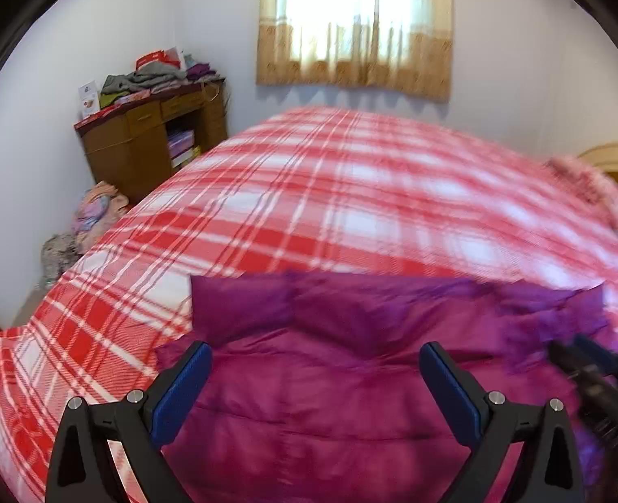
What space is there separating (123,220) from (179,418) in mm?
376

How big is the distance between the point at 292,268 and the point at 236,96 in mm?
2120

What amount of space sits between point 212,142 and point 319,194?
1.830 meters

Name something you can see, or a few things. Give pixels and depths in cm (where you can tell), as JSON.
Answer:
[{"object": "wooden cabinet", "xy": [149, 140], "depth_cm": 113.0}, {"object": "bed", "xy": [332, 192], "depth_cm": 35.1}, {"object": "curtained window", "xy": [354, 34]}]

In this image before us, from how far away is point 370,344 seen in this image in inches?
5.78

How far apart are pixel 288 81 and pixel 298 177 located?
1.688 m

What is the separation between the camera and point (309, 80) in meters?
1.551

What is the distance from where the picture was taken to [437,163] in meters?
0.489

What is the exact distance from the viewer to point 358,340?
0.487 feet

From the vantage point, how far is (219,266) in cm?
23.2

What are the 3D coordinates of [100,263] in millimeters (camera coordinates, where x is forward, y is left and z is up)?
(231, 258, -9)

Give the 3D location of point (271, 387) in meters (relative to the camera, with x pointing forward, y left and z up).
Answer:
(0.129, 0.022, -0.078)

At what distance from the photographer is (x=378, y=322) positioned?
5.96 inches

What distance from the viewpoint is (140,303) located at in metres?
0.191

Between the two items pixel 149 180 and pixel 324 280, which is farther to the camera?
pixel 149 180

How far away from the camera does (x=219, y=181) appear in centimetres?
37.4

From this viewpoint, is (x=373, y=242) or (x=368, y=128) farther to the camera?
(x=368, y=128)

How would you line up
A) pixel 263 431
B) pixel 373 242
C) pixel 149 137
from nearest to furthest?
1. pixel 263 431
2. pixel 373 242
3. pixel 149 137
